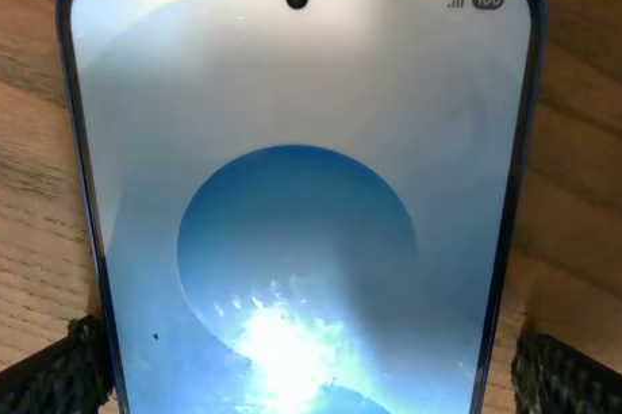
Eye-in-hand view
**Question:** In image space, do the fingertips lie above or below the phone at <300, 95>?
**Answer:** below

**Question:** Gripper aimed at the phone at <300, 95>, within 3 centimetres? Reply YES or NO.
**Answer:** NO

